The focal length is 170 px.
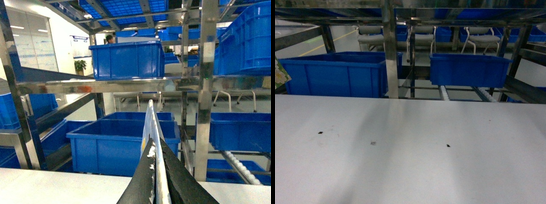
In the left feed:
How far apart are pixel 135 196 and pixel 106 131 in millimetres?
1016

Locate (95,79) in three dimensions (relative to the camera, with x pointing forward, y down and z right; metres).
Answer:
(0.858, -0.132, -0.221)

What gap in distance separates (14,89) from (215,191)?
76.6 cm

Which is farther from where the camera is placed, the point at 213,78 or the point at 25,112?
the point at 25,112

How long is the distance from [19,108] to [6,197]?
0.991 ft

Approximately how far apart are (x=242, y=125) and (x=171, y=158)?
1.006 metres

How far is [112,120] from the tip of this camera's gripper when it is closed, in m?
0.952

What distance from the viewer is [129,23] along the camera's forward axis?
3.502 feet

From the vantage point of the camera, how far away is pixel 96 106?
1.412 metres

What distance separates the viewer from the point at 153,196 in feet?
0.211

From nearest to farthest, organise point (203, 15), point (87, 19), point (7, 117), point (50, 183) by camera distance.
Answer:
point (203, 15) → point (50, 183) → point (7, 117) → point (87, 19)

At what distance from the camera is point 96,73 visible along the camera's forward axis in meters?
0.848

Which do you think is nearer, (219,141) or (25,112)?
(25,112)

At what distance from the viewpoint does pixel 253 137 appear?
929 mm

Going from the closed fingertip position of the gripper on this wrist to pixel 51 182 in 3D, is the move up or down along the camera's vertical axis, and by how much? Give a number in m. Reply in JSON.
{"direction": "down", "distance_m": 0.256}

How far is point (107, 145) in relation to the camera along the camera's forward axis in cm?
68.5

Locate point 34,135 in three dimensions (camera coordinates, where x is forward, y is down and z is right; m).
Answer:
(0.673, 0.118, -0.416)

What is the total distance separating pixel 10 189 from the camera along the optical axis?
23.30 inches

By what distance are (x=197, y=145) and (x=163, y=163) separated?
0.504 m

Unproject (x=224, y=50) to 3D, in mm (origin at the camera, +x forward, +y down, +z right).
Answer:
(643, -206, 318)

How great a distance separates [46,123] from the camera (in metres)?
0.827

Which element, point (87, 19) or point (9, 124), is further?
point (87, 19)

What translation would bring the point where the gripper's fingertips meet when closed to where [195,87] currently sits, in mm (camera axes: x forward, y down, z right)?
(390, -72, 151)

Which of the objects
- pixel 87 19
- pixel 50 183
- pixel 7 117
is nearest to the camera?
pixel 50 183

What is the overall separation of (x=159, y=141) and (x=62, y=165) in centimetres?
90.9

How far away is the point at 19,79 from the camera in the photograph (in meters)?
0.616

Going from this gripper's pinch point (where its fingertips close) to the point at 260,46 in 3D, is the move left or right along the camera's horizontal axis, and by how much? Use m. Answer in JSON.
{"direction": "right", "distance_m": 0.297}
